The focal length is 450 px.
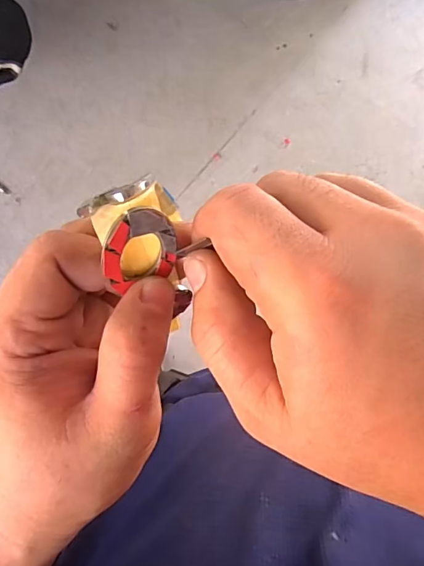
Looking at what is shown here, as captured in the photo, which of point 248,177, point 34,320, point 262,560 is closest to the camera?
point 34,320

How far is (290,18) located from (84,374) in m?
1.707

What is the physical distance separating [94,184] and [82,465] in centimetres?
133.9

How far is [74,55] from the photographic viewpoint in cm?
147.0

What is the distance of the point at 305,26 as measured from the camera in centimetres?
155.8

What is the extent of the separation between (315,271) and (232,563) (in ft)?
0.510

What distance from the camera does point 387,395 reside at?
0.126 m

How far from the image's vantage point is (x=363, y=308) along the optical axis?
123 mm

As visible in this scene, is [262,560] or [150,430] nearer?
[150,430]

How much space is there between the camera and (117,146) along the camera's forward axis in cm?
145.4

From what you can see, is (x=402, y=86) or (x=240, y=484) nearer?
(x=240, y=484)

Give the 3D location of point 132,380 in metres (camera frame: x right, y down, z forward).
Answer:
(-0.029, 0.036, 0.166)

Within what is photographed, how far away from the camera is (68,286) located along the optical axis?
0.176 metres

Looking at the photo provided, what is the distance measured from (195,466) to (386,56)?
168.0 cm

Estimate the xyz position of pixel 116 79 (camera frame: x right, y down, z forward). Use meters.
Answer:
(-0.318, -0.674, 1.493)

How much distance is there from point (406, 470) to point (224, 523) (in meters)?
0.125

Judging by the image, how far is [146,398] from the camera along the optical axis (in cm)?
17.1

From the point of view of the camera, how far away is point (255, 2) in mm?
1559

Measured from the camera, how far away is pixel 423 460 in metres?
0.131

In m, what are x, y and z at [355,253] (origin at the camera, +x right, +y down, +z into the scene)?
(0.040, -0.008, 0.127)

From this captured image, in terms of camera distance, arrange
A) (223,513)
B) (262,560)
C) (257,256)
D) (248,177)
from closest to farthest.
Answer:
(257,256), (262,560), (223,513), (248,177)

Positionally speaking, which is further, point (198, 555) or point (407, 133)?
point (407, 133)

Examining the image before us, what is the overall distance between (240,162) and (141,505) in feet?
4.416
